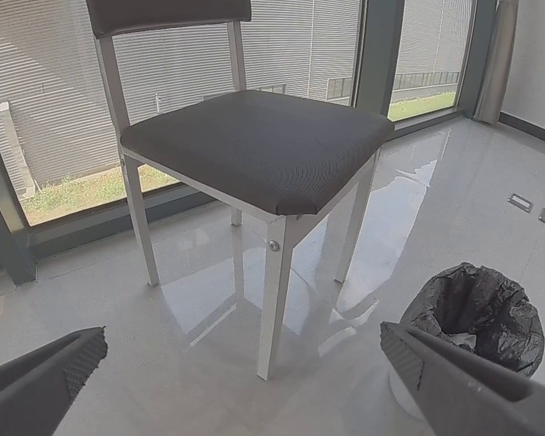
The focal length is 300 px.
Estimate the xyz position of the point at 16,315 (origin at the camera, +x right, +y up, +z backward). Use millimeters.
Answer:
(-627, -265, -565)

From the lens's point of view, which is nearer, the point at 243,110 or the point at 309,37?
the point at 243,110

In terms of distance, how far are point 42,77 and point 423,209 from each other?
1314 mm

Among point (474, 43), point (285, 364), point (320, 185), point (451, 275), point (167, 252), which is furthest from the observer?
point (474, 43)

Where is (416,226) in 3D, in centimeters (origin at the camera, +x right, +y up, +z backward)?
(50.2, -3.7, -99.9)

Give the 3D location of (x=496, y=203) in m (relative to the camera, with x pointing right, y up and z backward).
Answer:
(0.990, 0.042, -1.153)

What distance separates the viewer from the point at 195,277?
0.759 m

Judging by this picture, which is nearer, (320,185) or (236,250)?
(320,185)

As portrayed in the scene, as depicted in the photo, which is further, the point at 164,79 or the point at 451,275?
the point at 164,79

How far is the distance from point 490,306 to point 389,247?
432 mm

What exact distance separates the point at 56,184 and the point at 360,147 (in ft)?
2.723

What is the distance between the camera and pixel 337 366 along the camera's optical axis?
601mm

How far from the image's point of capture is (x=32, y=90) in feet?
1.853

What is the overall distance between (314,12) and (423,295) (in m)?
1.027

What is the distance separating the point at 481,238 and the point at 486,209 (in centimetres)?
22.2

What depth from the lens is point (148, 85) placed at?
2.417 ft

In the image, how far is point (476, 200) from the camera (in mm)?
1159

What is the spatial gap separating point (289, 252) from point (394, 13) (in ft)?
3.862

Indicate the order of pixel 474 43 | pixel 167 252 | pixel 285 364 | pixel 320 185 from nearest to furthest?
pixel 320 185 < pixel 285 364 < pixel 167 252 < pixel 474 43

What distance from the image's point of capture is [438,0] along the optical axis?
1396 millimetres

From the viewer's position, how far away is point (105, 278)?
713 millimetres

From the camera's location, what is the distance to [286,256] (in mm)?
366

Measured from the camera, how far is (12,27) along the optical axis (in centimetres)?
45.5
